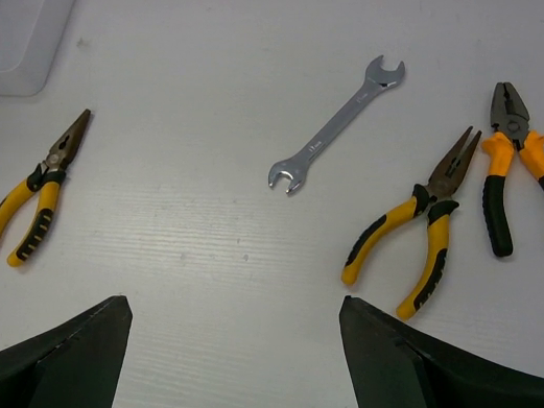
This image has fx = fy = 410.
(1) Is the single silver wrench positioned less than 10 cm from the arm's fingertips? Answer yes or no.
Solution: No
